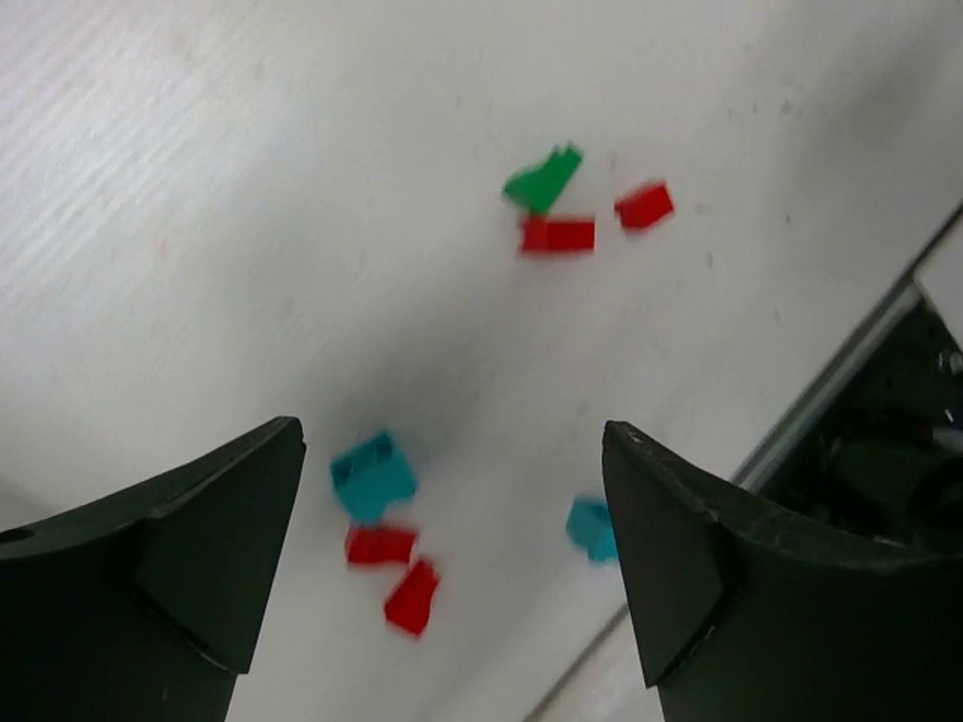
If you want to line up with the red lego at x=410, y=602, is it a left or a right move?
Answer: left
fingertips to the green lego at x=536, y=187, forward component along the approach axis only? Use inches.
Answer: 5.4 inches
How far does the TCP still need to travel forward to reach the level of the red lego at x=410, y=602? Use inches.
Answer: 0.4 inches
Which direction and how far sideways to align the fingertips with the green lego at x=536, y=187? Use inches.
Answer: right by 1.3 inches
